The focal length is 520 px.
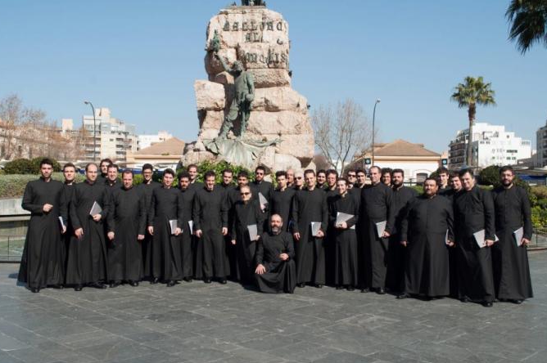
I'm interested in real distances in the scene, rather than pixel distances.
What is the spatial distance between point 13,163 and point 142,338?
18542 mm

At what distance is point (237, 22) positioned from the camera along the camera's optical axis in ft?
50.4

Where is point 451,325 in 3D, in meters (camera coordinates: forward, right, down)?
(5.74, 1.95, 1.58)

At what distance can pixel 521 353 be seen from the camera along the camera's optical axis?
15.6 ft

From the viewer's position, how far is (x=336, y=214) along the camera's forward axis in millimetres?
8008

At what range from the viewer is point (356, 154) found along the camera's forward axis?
4346 cm

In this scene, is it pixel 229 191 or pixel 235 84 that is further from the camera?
pixel 235 84

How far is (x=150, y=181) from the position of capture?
28.5 feet

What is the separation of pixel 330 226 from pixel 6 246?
7.63m

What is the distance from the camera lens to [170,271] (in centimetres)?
808

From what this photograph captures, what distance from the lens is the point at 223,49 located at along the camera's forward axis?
50.6 feet

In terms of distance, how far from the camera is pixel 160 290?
763cm

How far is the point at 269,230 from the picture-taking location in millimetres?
7816

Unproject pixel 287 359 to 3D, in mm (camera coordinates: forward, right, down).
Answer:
(4544, 118, 1548)

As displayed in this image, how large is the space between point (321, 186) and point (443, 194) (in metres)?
1.90

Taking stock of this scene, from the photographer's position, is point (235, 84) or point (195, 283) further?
point (235, 84)

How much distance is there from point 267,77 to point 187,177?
24.8 feet

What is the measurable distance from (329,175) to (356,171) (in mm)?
474

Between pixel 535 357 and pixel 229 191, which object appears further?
pixel 229 191

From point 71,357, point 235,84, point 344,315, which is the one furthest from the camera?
point 235,84

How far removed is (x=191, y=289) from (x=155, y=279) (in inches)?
32.5

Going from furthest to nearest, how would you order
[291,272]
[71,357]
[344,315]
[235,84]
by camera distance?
[235,84], [291,272], [344,315], [71,357]

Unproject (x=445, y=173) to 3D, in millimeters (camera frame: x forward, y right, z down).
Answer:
(7574, 2481, -113)
